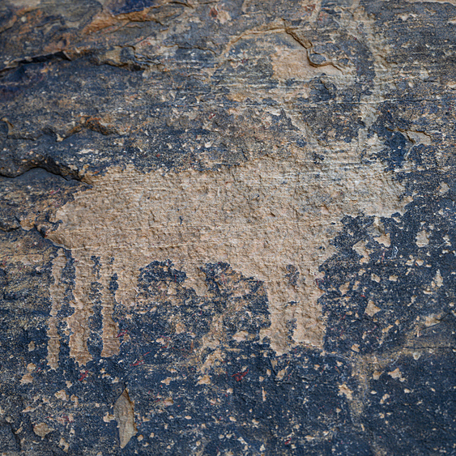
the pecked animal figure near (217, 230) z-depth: 36.5 cm
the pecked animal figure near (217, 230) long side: 24.0 cm
